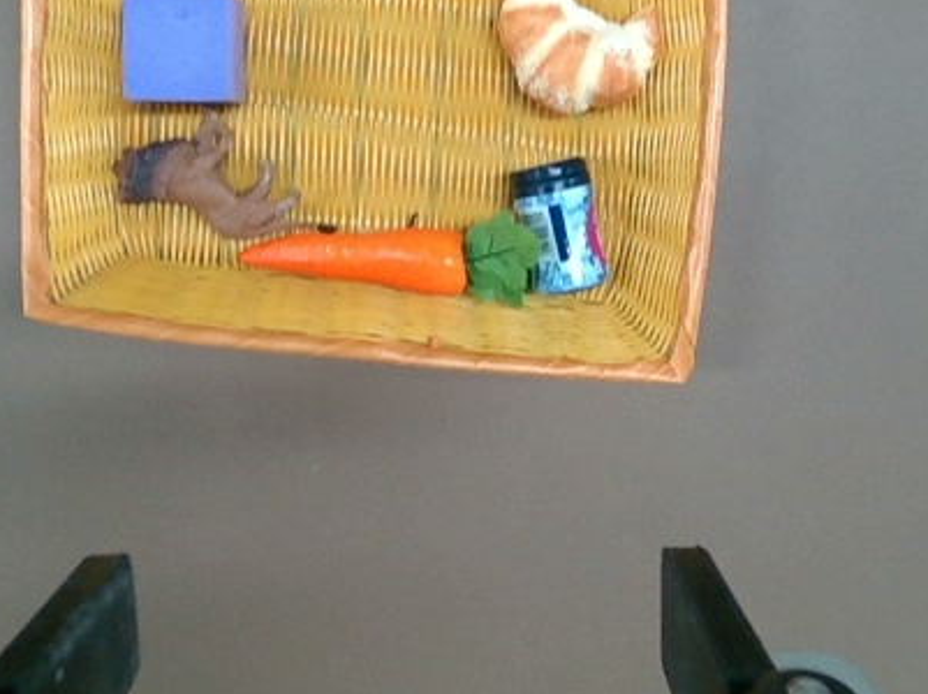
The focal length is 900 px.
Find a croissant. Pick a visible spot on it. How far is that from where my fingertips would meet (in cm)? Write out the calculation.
Where the fingertips would meet: pixel (401, 563), depth ≈ 16.4 cm
Croissant: pixel (577, 61), depth ≈ 52.2 cm
Ahead = object depth - fingertip depth = 52.2 - 16.4 = 35.8 cm
Right of the fingertips ≈ 7.9 cm
Down from the fingertips ≈ -16.2 cm
Distance = √(ahead² + right² + down²) = √(35.8² + 7.9² + (-16.2)²) = 40.1 cm
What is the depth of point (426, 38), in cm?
56.6
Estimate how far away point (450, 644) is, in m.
0.60
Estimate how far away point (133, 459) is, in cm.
57.7
